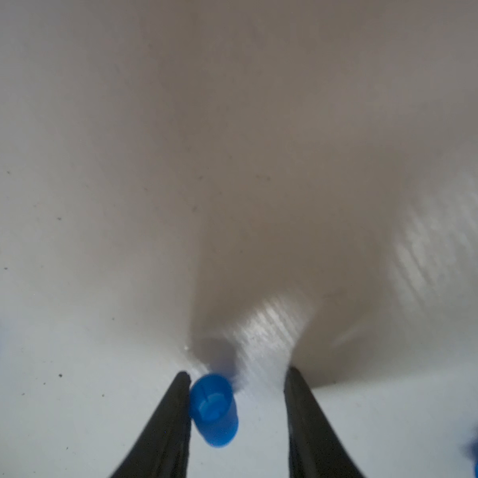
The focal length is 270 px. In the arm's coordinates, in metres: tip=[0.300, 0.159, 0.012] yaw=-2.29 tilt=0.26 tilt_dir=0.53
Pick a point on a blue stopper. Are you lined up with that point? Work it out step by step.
Blue stopper: at (211, 395)
Going straight down, the gripper lands at: (235, 384)
Gap right in the image ≈ -0.009 m
Gap up in the image ≈ -0.002 m
Image right, in the arm's axes = (cos(yaw), sin(yaw)) = (cos(-2.29), sin(-2.29)) = (-0.659, -0.752)
Image up, in the arm's axes = (-sin(yaw), cos(yaw)) = (0.752, -0.659)
Move = gap right × image right + gap up × image up = -0.009 × (-0.659, -0.752) + (-0.002) × (0.752, -0.659) = (0.004, 0.008) m
Goal = tip + move = (0.300, 0.159) + (0.004, 0.008) = (0.304, 0.167) m
Length of the move = √(0.004² + 0.008²) = 0.009 m
Lined up (within 0.02 m)? 0.009 < 0.02, so yes
